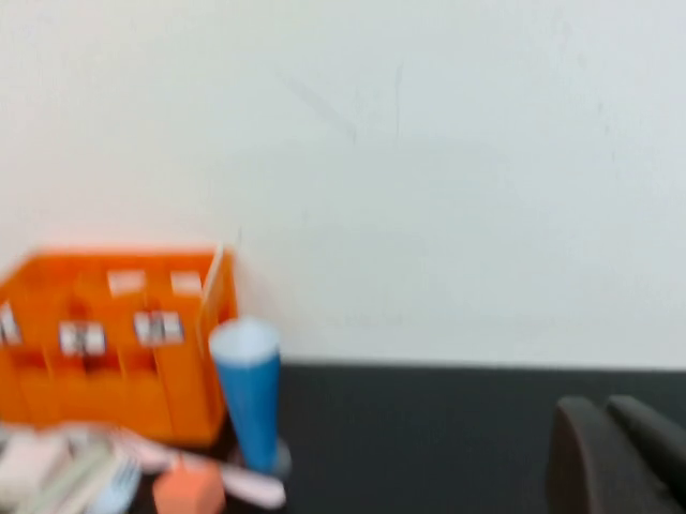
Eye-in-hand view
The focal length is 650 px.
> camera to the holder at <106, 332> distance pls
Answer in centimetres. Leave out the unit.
53.7
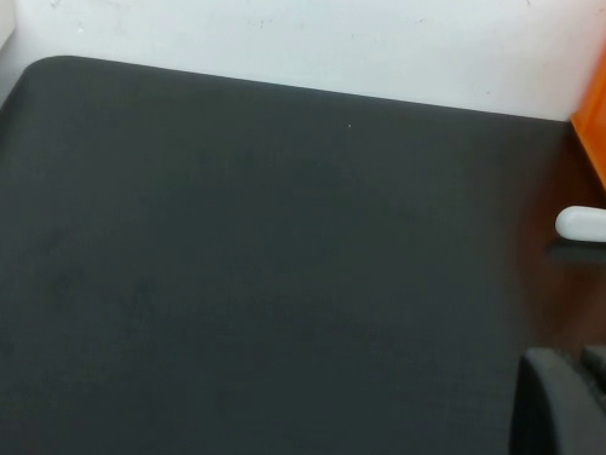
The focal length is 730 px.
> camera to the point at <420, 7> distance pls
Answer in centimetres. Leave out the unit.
52.6
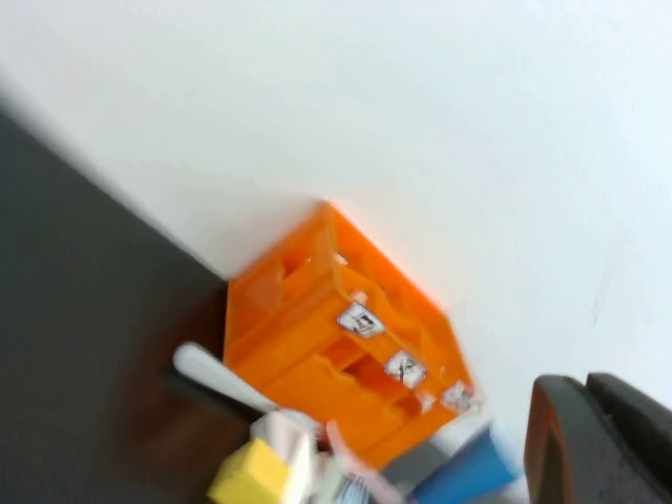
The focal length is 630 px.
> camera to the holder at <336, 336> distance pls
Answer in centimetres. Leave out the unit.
48.3
